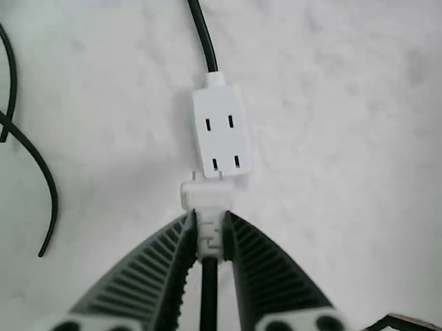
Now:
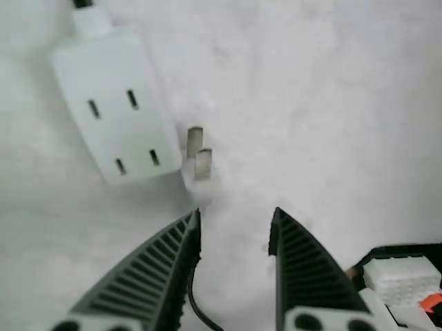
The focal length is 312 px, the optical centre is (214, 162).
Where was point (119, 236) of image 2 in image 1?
[173, 216]
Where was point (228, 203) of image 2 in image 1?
[260, 211]
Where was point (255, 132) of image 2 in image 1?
[292, 155]
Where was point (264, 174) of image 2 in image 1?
[293, 194]
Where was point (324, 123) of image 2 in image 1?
[345, 162]
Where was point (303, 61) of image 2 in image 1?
[333, 110]
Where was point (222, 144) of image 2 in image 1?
[266, 158]
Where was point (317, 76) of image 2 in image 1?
[342, 124]
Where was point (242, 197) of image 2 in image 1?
[272, 209]
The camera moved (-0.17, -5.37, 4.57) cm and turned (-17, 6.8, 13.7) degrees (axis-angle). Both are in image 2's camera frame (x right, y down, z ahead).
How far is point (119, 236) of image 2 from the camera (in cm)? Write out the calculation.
Same point in image 1: (173, 216)
Lens distortion: small
With the camera's turn undone = (173, 216) rotated by (17, -6.8, -13.7) degrees = (138, 136)
Parallax in y = 136 - 236 = -100 px
Pixels from centre = 136 - 162 = -26 px
Depth = (focal length × move down - pixels from centre × move ahead) / parallax = (312 × (-5.37) - (-26) × 4.57) / (-100) = (-1675.44 - (-118.82)) / (-100) = -1556.62 / (-100) = 15.6 cm
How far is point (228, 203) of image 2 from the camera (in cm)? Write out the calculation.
Same point in image 1: (260, 211)
Lens distortion: small
With the camera's turn undone = (260, 211) rotated by (17, -6.8, -13.7) degrees = (222, 111)
Parallax in y = 111 - 203 = -92 px
Pixels from centre = 111 - 162 = -51 px
Depth = (focal length × move down - pixels from centre × move ahead) / parallax = (312 × (-5.37) - (-51) × 4.57) / (-92) = (-1675.44 - (-233.07)) / (-92) = -1442.37 / (-92) = 15.7 cm
